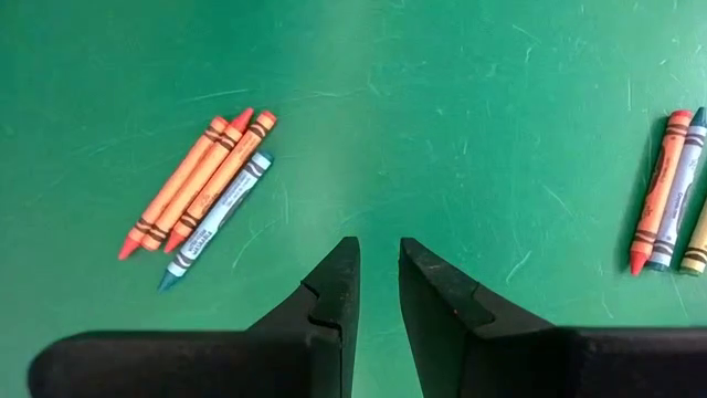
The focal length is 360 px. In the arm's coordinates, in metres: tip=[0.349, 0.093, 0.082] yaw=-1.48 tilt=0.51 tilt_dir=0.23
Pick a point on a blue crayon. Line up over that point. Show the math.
Blue crayon: pixel (259, 164)
Where the gripper would land: (382, 253)
Error right in the image ≈ -0.065 m
Error up in the image ≈ 0.046 m
Image right, in the arm's axes = (cos(yaw), sin(yaw)) = (cos(-1.48), sin(-1.48)) = (0.091, -0.996)
Image up, in the arm's axes = (-sin(yaw), cos(yaw)) = (0.996, 0.091)
Move = error right × image right + error up × image up = -0.065 × (0.091, -0.996) + 0.046 × (0.996, 0.091) = (0.040, 0.069) m
New position = tip + move = (0.349, 0.093) + (0.040, 0.069) = (0.389, 0.162) m
Distance to move = √(0.040² + 0.069²) = 0.080 m
Lined up already (within 0.02 m)? 0.080 ≥ 0.02, so no
